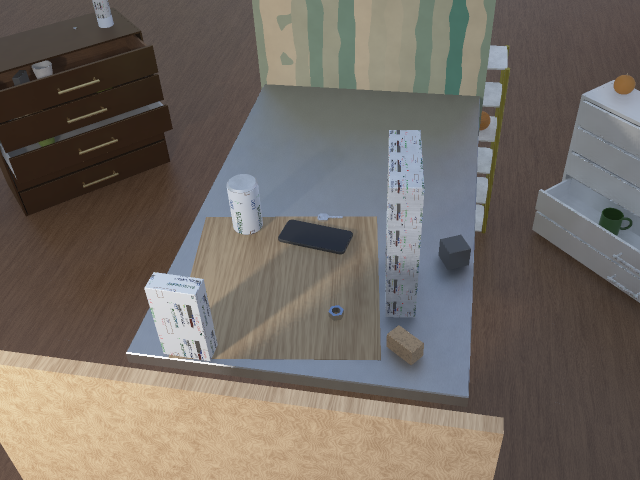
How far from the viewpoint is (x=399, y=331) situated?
1.231 meters

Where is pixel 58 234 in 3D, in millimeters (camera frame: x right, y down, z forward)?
(-1065, -22, 2801)

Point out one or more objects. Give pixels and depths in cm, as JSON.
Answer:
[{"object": "box", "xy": [182, 315], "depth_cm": 117.2}]

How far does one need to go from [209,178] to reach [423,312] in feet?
6.289

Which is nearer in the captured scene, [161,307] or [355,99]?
[161,307]

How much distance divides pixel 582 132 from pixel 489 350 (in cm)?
86.0

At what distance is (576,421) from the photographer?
6.686ft

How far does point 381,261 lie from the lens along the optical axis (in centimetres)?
142.3

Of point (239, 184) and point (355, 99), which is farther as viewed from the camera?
point (355, 99)

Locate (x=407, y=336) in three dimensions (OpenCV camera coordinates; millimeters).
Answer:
(155, 171, 1221)

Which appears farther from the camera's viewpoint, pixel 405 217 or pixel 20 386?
pixel 405 217

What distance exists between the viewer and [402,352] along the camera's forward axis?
121.7 centimetres

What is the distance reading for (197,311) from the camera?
115.6cm

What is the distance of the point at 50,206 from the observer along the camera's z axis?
292.7 centimetres

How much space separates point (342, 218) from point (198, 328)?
1.566 ft

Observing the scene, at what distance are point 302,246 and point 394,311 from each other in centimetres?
27.5

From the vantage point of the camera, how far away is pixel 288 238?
4.846ft

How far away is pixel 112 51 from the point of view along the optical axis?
9.511 ft
